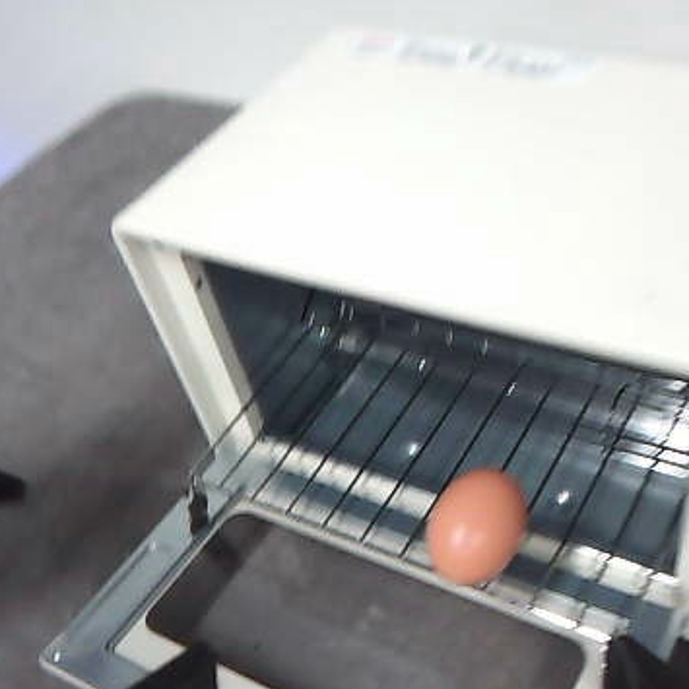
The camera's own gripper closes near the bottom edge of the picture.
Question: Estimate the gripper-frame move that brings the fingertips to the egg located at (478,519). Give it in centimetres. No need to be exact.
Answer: 3 cm to the right; 10 cm down; 27 cm forward

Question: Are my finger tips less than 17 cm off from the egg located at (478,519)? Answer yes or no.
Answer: no

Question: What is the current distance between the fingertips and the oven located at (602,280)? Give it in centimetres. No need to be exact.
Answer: around 25 cm

